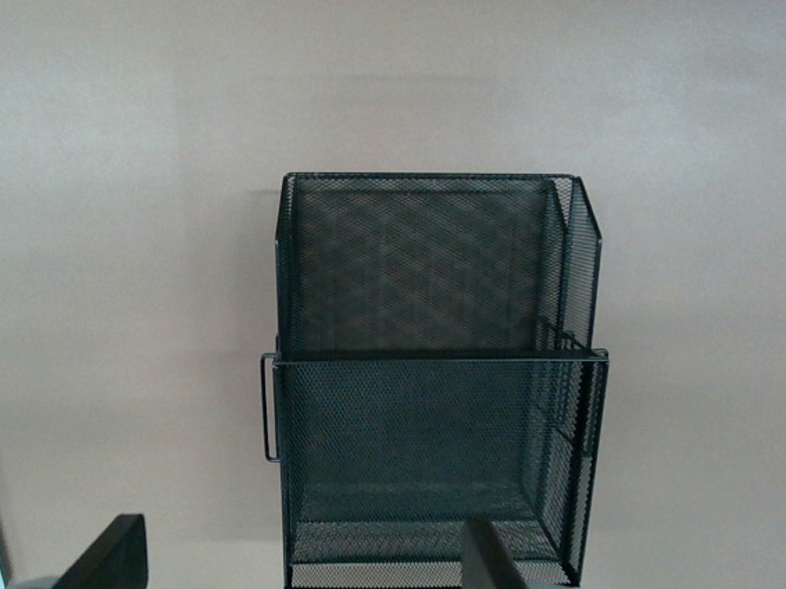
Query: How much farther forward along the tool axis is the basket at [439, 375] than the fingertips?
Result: That'd be 38.4 cm.
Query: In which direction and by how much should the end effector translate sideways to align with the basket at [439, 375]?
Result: My estimate is 11.1 cm to the right.
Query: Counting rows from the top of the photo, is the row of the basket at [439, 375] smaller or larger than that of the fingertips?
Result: The row number is smaller for the basket at [439, 375].
